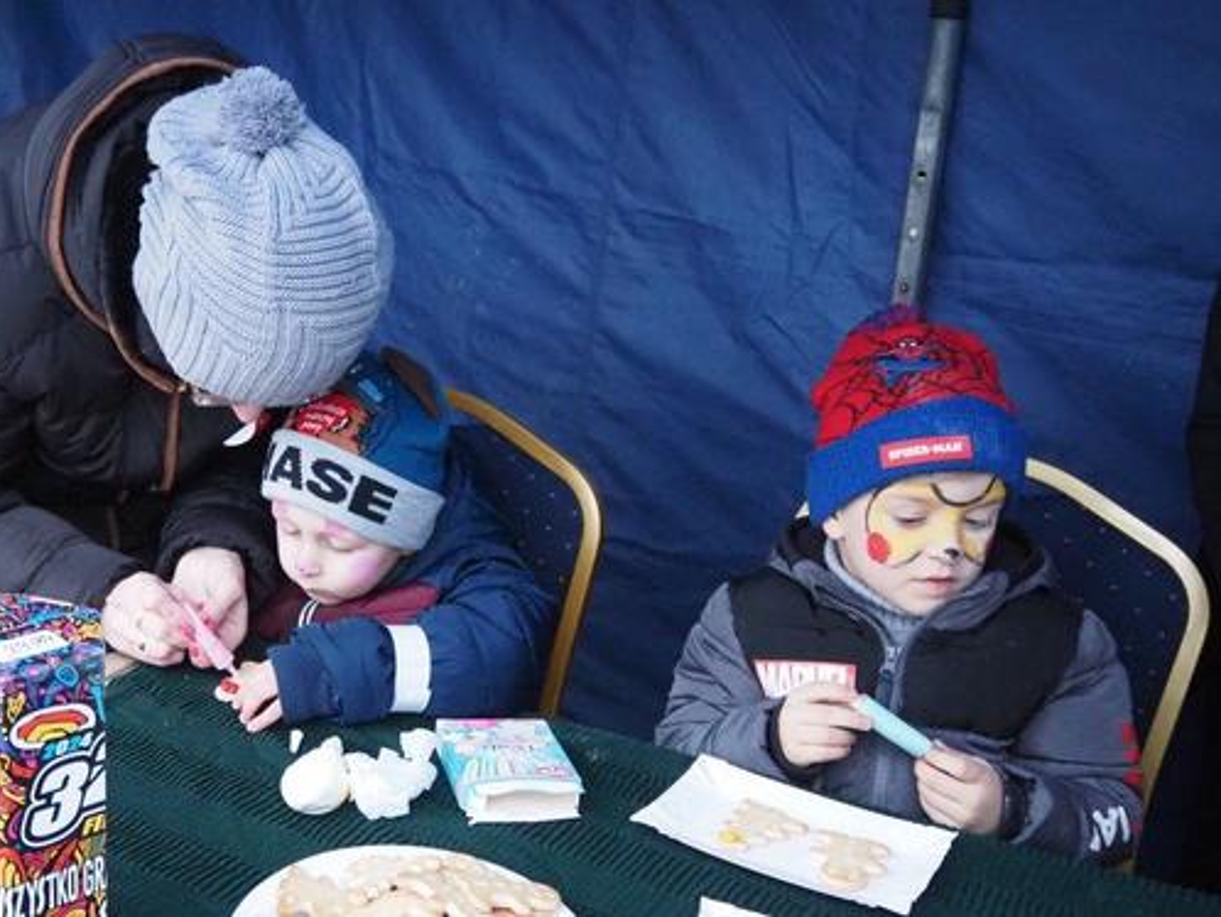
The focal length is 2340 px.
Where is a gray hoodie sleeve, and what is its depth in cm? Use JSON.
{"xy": [1082, 758], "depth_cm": 211.5}
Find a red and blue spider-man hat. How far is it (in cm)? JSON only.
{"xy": [908, 410], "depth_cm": 216.0}
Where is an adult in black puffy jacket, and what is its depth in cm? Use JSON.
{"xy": [123, 342], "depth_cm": 202.4}
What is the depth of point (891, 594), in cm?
217.1
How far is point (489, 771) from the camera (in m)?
1.844
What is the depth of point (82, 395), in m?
2.196
